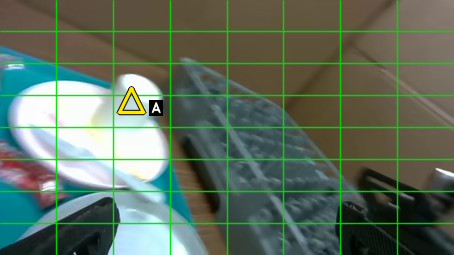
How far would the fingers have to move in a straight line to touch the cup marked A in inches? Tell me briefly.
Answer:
9.5 in from the fingertips.
